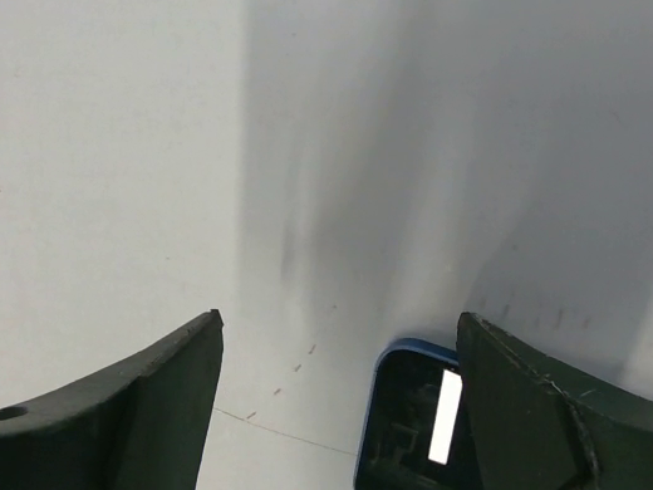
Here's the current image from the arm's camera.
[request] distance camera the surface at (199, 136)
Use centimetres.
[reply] approx. 18.1 centimetres
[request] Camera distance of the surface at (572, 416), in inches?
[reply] approx. 2.8 inches
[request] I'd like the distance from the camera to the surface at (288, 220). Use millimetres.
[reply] approx. 172 millimetres
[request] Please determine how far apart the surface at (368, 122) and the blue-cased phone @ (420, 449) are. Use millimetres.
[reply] approx. 110 millimetres
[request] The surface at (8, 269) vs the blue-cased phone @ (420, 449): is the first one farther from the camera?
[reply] yes
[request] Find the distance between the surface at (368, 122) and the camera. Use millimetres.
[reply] approx. 152 millimetres
